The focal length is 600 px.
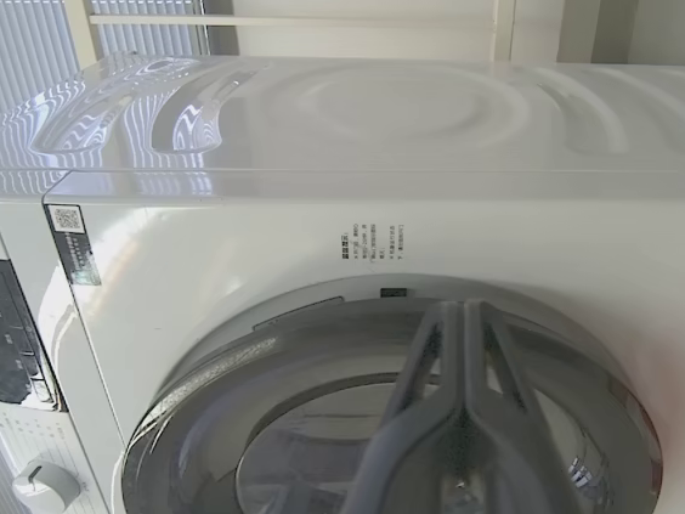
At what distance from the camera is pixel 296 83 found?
0.639 metres

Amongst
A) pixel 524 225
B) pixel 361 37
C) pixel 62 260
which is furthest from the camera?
pixel 361 37

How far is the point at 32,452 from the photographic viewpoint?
589 millimetres

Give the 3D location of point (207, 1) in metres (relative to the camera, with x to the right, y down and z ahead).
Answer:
(-0.248, -0.475, 1.128)

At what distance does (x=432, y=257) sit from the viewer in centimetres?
41.9

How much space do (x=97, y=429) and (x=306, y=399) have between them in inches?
7.58

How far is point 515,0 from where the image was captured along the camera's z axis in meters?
1.009

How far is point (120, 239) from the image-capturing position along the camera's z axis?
446 mm

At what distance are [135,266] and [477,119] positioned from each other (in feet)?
1.025

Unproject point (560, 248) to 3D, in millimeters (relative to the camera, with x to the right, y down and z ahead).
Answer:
(156, -6, 407)

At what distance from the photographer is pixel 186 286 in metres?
0.457

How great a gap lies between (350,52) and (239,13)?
215 mm

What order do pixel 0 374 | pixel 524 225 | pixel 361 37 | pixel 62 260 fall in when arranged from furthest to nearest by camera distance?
pixel 361 37 > pixel 0 374 > pixel 62 260 > pixel 524 225

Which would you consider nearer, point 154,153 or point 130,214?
point 130,214

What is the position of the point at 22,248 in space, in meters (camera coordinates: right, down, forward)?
(-0.226, -0.007, 0.465)

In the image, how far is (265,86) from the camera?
637mm

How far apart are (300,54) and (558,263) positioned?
876 mm

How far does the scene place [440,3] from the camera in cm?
106.6

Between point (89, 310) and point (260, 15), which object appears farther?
point (260, 15)

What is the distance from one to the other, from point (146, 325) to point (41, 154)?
0.162 meters

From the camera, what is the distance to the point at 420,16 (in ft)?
3.549

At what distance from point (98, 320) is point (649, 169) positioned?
0.439 metres

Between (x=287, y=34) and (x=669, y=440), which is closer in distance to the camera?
(x=669, y=440)
